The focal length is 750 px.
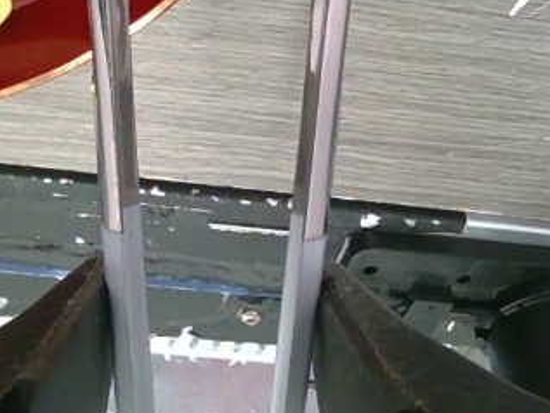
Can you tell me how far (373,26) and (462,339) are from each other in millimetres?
181

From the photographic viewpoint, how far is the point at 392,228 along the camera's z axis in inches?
12.06

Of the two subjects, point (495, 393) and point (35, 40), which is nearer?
point (495, 393)

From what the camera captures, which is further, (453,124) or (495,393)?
(453,124)

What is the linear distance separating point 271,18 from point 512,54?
7.7cm

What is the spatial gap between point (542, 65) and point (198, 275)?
165mm

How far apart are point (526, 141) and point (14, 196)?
0.625ft

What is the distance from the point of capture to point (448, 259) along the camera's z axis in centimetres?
31.2

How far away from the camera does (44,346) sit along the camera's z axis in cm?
9.6

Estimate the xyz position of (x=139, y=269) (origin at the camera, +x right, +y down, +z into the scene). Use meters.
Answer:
(-0.023, 0.010, 0.123)

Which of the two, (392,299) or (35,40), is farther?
(392,299)

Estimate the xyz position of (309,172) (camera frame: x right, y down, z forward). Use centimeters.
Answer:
(0.5, -0.5, 11.9)

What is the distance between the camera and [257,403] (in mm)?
432

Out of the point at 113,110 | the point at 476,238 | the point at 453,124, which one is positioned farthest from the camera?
the point at 476,238

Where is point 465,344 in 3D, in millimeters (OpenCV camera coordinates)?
(87, 63, 355)

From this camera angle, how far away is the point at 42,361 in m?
0.090

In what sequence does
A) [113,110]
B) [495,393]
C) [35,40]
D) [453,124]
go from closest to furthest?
[495,393], [113,110], [35,40], [453,124]

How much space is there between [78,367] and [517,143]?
0.204 m

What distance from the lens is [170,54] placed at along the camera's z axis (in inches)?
9.14

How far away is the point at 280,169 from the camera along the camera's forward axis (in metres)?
0.276

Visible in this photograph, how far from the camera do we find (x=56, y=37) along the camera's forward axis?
0.203 m

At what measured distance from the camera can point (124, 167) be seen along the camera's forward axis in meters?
0.114

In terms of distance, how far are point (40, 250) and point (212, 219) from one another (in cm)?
7.7
